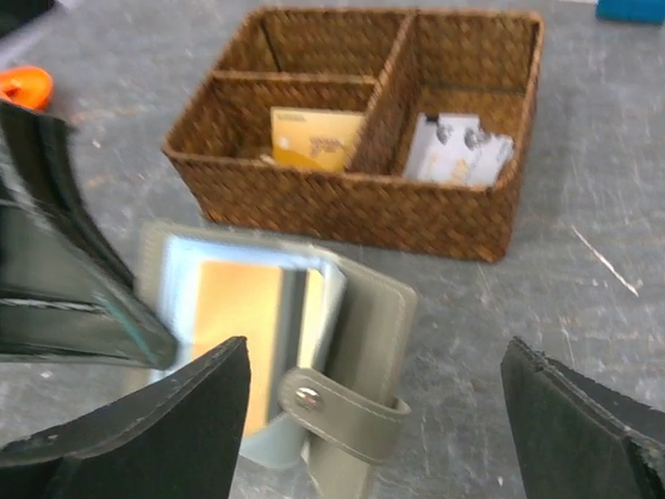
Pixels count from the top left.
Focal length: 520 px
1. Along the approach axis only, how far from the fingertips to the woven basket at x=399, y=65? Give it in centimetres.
Roughly 31.6 cm
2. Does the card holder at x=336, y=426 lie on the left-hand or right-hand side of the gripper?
Left
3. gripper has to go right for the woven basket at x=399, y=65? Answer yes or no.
Yes
